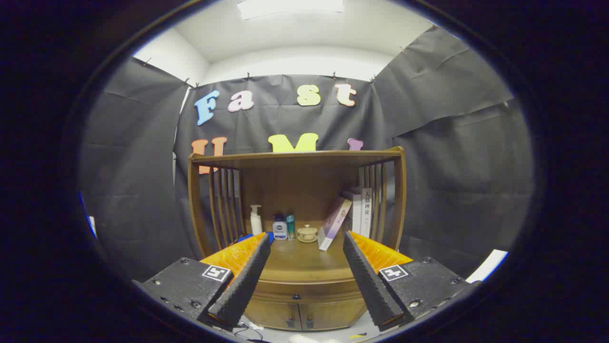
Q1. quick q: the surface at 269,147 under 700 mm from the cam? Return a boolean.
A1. false

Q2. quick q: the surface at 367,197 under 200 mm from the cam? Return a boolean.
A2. false

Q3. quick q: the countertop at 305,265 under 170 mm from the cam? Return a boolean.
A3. false

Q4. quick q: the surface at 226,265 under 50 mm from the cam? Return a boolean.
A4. false

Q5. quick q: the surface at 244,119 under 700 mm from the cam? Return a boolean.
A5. false

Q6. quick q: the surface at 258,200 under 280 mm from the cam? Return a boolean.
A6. false

